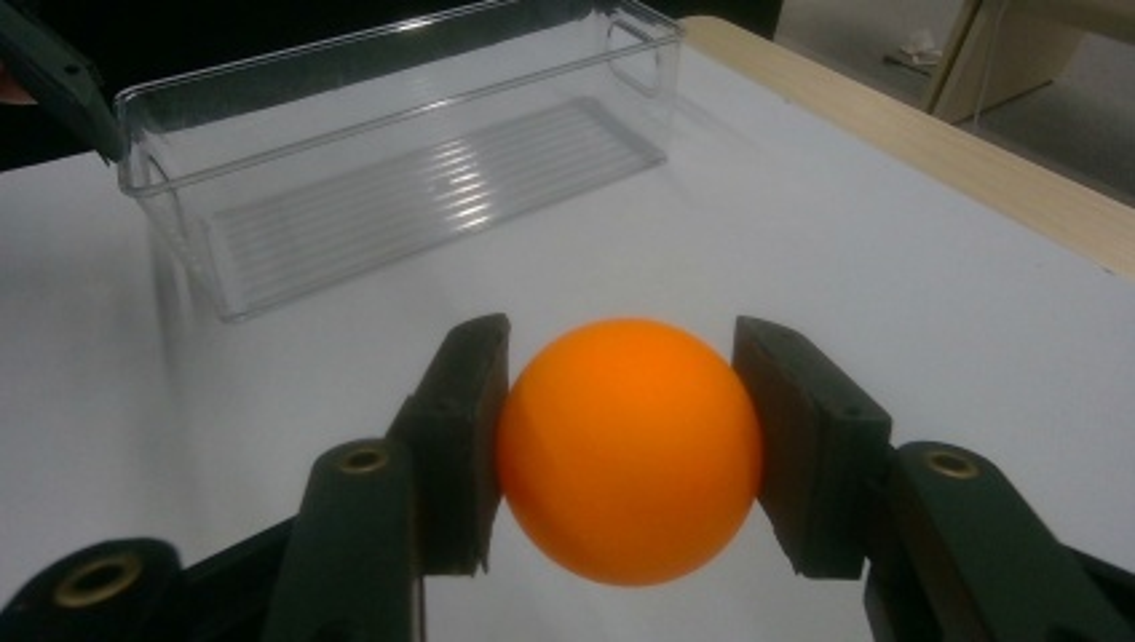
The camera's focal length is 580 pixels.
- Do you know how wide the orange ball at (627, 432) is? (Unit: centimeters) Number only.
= 3.6
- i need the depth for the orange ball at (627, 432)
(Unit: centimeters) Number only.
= 7.1
